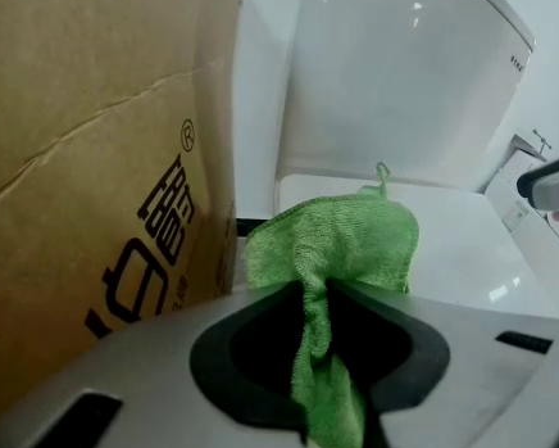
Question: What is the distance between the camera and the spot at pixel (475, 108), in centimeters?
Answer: Roughly 31.9cm

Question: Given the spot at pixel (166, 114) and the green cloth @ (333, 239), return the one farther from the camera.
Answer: The spot at pixel (166, 114)

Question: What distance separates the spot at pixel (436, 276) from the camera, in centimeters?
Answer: Roughly 14.5cm

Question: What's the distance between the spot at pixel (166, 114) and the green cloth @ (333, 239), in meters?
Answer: Roughly 0.159m

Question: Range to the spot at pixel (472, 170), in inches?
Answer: Roughly 19.0in

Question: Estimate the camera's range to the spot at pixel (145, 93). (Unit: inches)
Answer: Roughly 4.0in

